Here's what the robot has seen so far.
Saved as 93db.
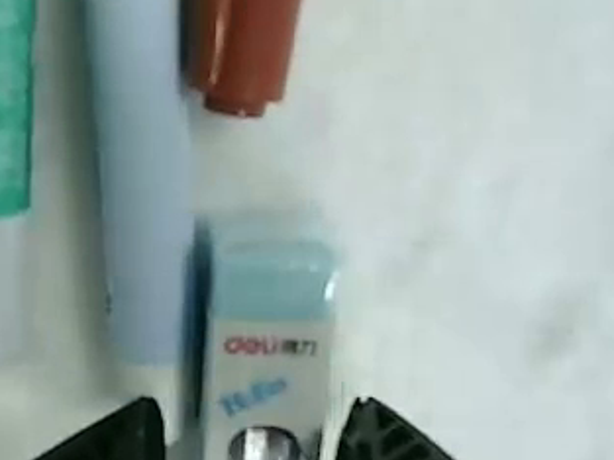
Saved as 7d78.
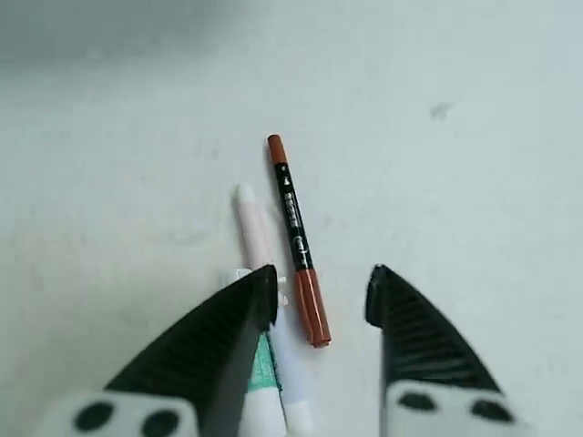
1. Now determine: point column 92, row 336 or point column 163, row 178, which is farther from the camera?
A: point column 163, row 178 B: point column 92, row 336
A
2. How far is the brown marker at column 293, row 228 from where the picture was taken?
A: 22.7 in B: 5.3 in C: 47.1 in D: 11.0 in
D
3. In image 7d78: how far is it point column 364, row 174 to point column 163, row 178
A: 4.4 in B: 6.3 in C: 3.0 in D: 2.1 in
B
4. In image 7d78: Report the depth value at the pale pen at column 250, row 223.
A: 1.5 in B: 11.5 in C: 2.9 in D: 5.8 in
B
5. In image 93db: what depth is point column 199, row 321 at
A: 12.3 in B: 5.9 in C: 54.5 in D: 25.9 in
B
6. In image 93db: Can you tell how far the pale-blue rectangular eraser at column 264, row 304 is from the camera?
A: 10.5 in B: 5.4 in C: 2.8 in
B
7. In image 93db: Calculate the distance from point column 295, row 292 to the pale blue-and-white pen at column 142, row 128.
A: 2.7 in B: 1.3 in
B
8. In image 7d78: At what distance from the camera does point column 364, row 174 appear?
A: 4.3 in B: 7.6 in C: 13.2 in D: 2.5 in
C
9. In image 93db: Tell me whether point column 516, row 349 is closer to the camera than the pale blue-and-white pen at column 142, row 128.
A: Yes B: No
B
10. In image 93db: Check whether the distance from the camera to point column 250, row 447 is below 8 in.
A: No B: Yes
B
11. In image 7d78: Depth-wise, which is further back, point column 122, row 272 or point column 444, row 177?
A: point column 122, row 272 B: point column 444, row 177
B
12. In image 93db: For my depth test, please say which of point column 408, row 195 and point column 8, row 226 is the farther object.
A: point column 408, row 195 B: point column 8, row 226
A
